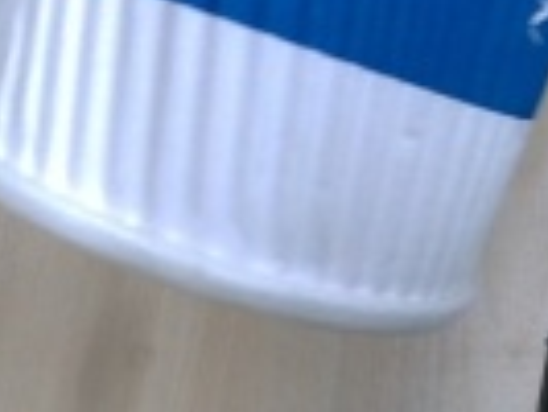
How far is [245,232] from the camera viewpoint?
86 mm

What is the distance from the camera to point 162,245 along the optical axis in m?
0.085

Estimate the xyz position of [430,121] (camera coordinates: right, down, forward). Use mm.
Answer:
(14, -8, 89)

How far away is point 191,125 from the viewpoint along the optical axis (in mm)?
84

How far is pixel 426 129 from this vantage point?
8.9 cm

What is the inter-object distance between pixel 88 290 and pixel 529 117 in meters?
0.118

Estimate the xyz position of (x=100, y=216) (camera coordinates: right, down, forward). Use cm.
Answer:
(-1.7, 0.1, 8.5)

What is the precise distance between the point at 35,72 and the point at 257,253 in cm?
2.7

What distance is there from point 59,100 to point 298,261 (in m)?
0.028

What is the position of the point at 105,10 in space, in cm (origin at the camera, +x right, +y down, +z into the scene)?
(-1.6, -1.8, 8.3)

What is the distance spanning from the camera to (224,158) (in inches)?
3.33

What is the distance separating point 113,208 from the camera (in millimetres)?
85

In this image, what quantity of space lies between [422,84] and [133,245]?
0.030 metres

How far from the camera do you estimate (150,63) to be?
83 mm

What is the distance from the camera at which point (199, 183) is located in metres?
0.085

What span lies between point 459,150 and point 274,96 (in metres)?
0.020

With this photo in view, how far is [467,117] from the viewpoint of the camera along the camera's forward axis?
91mm
